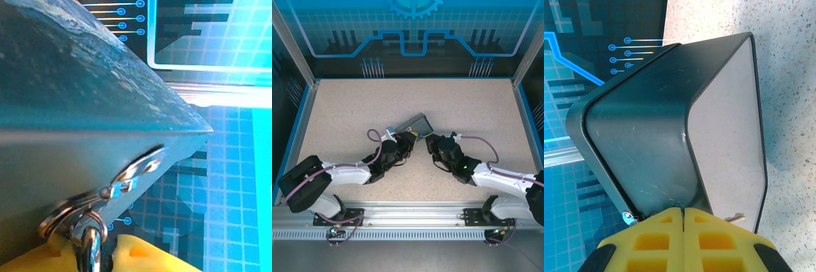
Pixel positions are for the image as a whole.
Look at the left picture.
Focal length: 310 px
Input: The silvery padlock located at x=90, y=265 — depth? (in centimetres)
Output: About 6.8 cm.
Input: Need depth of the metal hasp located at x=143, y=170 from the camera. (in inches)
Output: Around 4.2 in.
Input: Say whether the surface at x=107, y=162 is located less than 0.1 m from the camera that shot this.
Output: yes
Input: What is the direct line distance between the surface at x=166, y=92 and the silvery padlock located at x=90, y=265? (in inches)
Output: Estimated: 3.4 in.
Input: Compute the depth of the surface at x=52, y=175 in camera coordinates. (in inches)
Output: 2.3 in from the camera.
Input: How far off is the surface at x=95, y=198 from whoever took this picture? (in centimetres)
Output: The surface at x=95, y=198 sits about 8.6 cm away.
